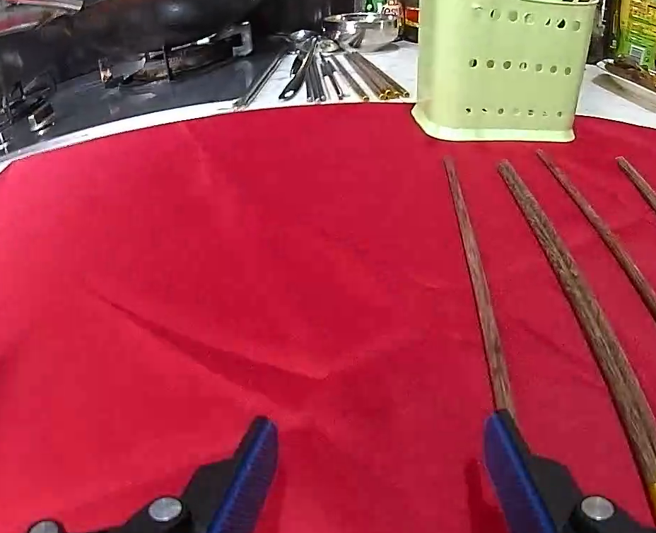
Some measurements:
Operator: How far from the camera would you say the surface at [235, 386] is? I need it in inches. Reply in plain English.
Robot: In this image, the depth of the surface at [235, 386] is roughly 7in.
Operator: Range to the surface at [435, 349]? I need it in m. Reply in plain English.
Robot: In this image, the depth of the surface at [435, 349] is roughly 0.17m.
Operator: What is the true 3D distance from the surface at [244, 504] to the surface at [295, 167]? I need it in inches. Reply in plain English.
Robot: The distance separating the surface at [244, 504] and the surface at [295, 167] is roughly 10in.
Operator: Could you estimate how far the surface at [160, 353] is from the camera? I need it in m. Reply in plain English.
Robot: Along the camera's viewing axis, the surface at [160, 353] is 0.18m out.
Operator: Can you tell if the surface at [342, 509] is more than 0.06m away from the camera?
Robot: yep
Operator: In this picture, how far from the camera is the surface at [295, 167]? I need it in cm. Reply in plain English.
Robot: Measured from the camera, the surface at [295, 167] is 31cm away.
